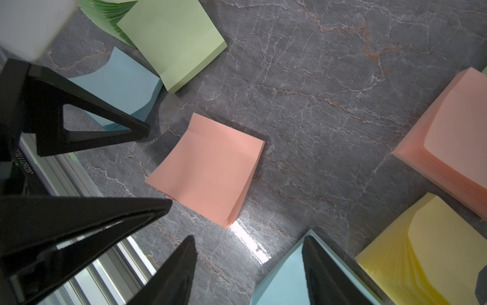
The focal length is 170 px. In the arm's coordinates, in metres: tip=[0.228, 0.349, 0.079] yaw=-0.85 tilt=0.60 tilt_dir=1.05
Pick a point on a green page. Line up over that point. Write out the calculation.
Green page: at (171, 30)
Going straight down, the gripper lands at: (264, 213)
Gap right in the picture: about -0.092 m
Gap up in the picture: about 0.171 m
Picture right, in the arm's axes = (cos(yaw), sin(yaw)) = (cos(-0.85), sin(-0.85)) = (0.660, -0.751)
Picture up, in the arm's axes = (-sin(yaw), cos(yaw)) = (0.751, 0.660)
Move = gap right * picture right + gap up * picture up = -0.092 * (0.660, -0.751) + 0.171 * (0.751, 0.660) = (0.068, 0.182) m
New position = tip + move = (0.228, 0.349) + (0.068, 0.182) = (0.296, 0.531) m
Length of the move = sqrt(0.068^2 + 0.182^2) = 0.194 m
Lined up before the move (within 0.02 m)? 0.194 >= 0.02, so no
